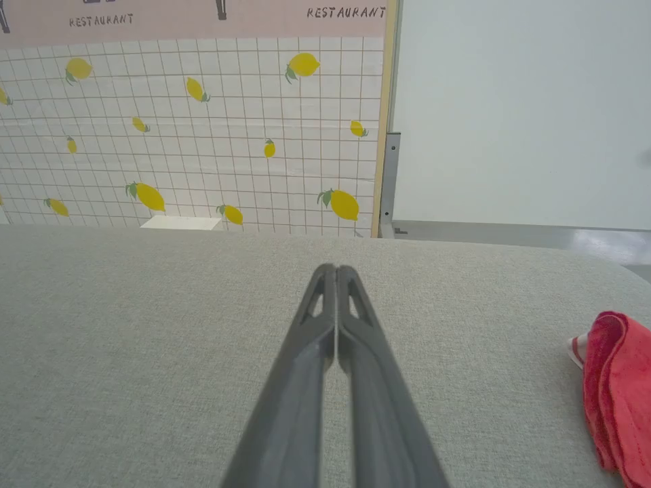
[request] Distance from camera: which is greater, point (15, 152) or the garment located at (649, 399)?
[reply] Point (15, 152), by depth.
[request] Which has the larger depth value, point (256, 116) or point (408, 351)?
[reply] Farther: point (256, 116)
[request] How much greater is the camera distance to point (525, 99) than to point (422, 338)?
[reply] It's 645 millimeters farther away.
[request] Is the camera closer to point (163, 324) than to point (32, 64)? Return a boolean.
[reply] true
